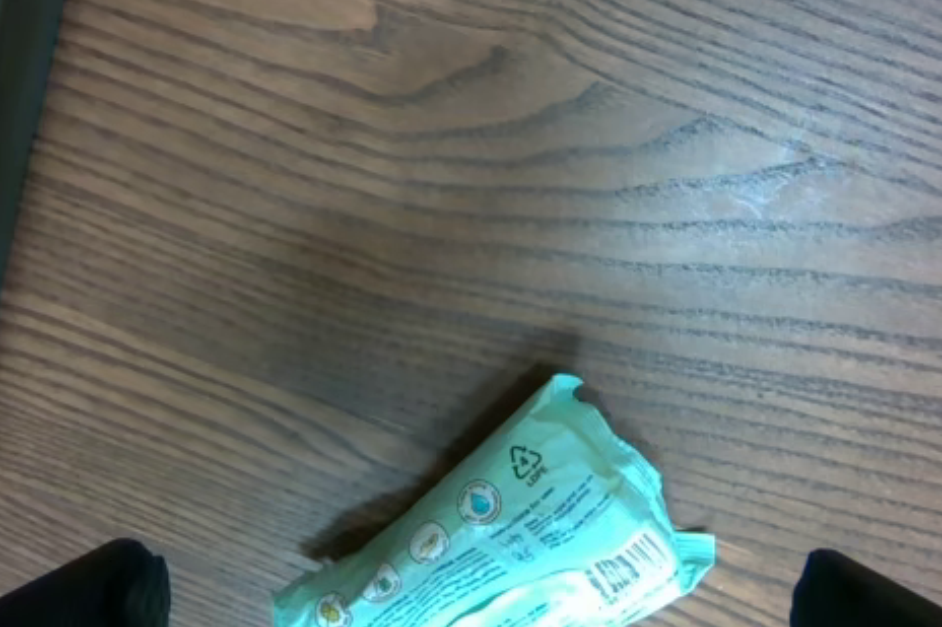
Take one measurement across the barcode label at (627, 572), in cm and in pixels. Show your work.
Actual size ≈ 2.3 cm
Endpoints: (598, 591), (663, 550)
Size in pixels = √((663 - 598)² + (591 - 550)²) = 77 px
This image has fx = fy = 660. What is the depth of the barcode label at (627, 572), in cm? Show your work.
Distance = focal length × actual size / size in pixels = 660 × 2.3 / 77 = 19.7 cm
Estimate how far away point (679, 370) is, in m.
0.204
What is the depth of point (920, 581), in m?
0.209
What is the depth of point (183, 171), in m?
0.207
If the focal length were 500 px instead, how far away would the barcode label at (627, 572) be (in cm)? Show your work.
Distance = focal length × actual size / size in pixels = 500 × 2.3 / 77 = 14.9 cm
